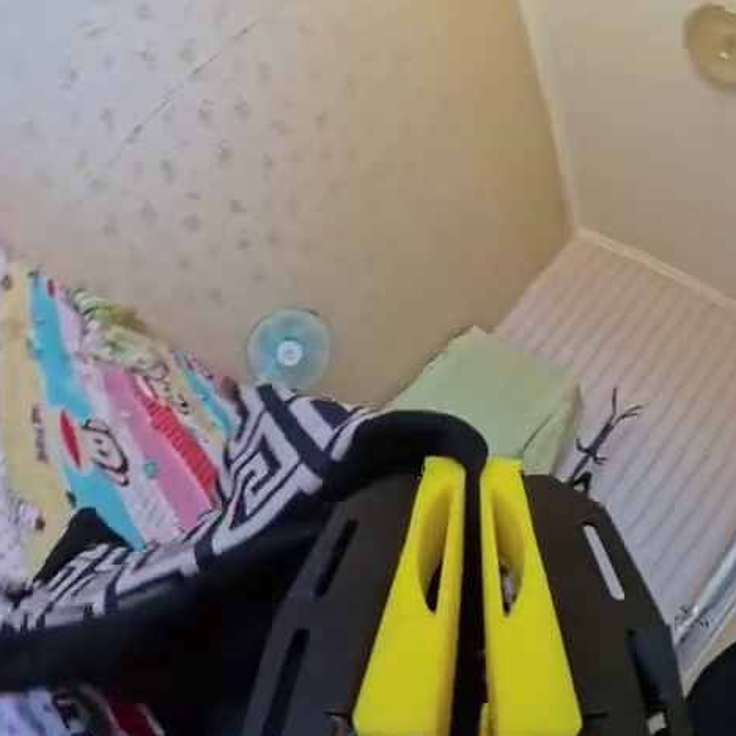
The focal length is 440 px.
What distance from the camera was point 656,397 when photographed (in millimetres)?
2852

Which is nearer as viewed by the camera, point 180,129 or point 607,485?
point 180,129

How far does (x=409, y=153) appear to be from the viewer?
2.451 m

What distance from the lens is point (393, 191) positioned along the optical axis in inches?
99.46

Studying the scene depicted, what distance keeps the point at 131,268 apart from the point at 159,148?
0.508m

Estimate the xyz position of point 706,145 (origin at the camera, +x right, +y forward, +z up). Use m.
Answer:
(1.915, 2.063, 1.509)

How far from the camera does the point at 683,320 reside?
117.40 inches

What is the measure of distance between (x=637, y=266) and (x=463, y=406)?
205.2 cm

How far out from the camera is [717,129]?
1.914m

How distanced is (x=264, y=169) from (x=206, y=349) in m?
0.918

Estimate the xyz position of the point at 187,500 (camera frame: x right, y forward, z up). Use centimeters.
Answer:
(-42.9, 98.0, -28.4)

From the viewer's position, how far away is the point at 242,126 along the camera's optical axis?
1868 mm

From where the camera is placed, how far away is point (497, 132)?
272.3 cm

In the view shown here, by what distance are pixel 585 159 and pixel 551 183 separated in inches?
13.76

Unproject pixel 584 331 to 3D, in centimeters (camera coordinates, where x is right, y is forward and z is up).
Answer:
(172.6, 335.2, 35.7)

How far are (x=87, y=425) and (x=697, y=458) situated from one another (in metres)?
3.413

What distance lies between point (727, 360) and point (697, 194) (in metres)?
1.301

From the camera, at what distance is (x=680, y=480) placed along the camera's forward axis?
2.539 meters

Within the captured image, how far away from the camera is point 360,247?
2602 millimetres

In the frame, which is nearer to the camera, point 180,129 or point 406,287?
point 180,129

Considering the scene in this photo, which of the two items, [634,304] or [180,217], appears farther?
[634,304]
